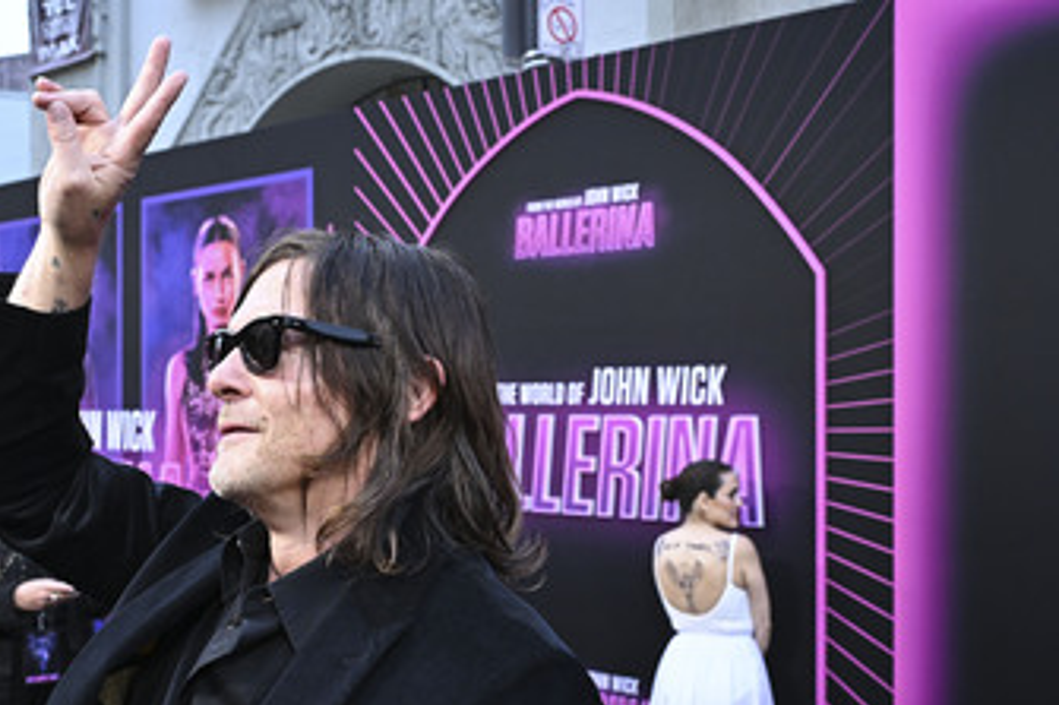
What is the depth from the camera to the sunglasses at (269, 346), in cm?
82.0
